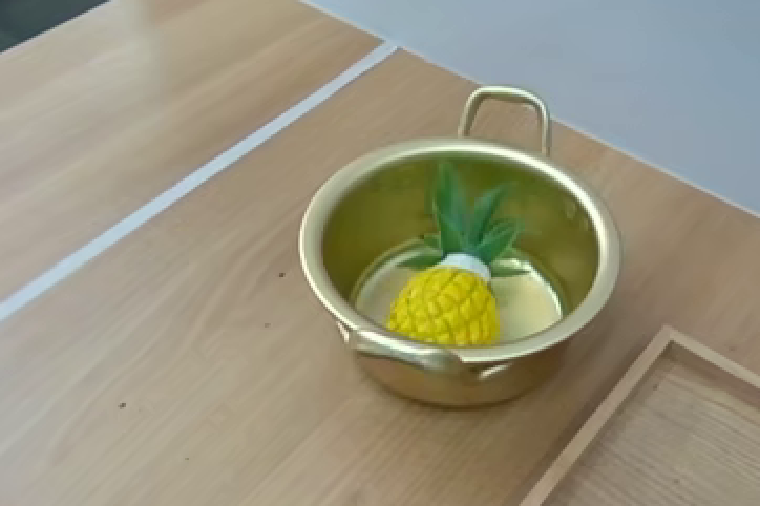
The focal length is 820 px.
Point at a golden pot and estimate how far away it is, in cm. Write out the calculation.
Pixel: (368, 213)
Endpoints: (397, 143), (537, 382)
Span in pixels = sqrt((537 - 397)^2 + (382 - 143)^2) = 277 px
Actual span ≈ 16.0 cm
Depth = focal length * actual span / span in pixels = 820 * 16.0 / 277 = 47.4 cm
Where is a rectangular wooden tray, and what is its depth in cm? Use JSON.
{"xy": [704, 469], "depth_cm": 42.1}
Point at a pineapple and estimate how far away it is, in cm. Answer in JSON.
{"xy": [446, 303], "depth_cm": 41.6}
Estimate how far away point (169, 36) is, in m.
0.640
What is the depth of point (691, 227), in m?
0.544
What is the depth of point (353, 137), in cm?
57.8
